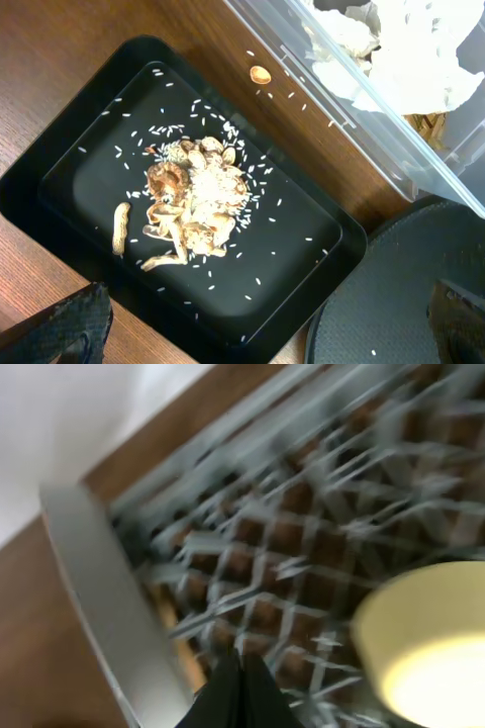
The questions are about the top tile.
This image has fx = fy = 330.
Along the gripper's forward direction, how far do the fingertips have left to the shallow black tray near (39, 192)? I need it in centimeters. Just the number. 18.8
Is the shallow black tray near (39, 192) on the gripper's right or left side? left
